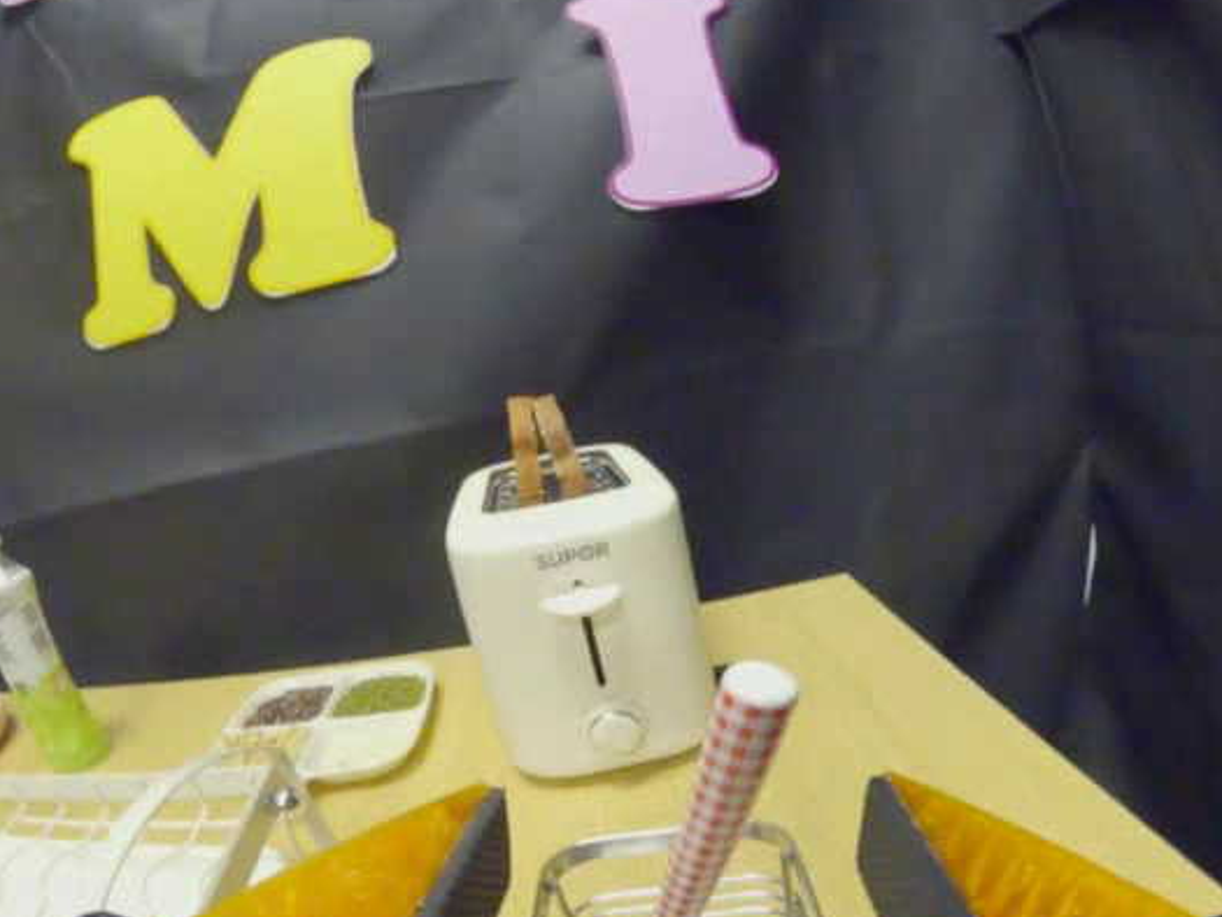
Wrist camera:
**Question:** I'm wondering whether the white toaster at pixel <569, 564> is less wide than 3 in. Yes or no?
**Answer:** No

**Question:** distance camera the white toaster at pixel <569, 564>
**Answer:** Approximately 34.4 cm.

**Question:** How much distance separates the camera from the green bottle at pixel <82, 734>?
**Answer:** Close to 39.3 cm.

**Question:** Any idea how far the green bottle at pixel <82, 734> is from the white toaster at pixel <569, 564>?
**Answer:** 43.5 cm or so.

